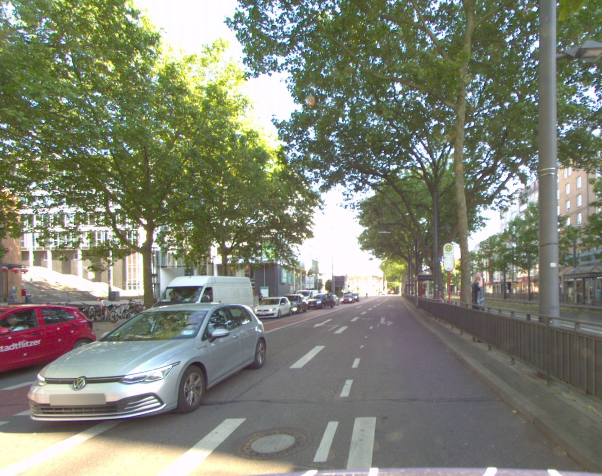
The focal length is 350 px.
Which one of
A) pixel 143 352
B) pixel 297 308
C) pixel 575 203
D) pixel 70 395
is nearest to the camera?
pixel 70 395

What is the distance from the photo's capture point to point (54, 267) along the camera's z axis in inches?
2863

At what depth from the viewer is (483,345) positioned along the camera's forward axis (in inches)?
282

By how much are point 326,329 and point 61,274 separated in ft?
221

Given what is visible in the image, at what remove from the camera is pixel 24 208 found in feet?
76.1

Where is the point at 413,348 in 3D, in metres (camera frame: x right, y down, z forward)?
(3.17, 3.11, 9.16)

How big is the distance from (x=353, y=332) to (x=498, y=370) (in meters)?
8.57

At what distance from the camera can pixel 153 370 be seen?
457cm

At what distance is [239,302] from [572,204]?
183ft

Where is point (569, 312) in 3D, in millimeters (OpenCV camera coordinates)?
(19250, 5075, 21330)

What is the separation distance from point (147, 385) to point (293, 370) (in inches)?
142

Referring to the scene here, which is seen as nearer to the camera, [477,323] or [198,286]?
[477,323]

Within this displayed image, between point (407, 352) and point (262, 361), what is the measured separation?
388cm

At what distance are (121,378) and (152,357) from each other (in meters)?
0.60

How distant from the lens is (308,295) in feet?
127

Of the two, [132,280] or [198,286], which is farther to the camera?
[132,280]

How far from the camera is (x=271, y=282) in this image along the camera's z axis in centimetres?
6128

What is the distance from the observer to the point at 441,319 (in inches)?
505

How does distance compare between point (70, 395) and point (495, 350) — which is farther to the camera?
point (495, 350)

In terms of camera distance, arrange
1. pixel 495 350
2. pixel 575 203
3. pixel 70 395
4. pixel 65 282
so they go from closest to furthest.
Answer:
pixel 70 395, pixel 495 350, pixel 575 203, pixel 65 282

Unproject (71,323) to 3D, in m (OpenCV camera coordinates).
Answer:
(-5.46, 2.18, 9.63)

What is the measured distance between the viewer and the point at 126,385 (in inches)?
169

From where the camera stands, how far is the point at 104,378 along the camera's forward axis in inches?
175
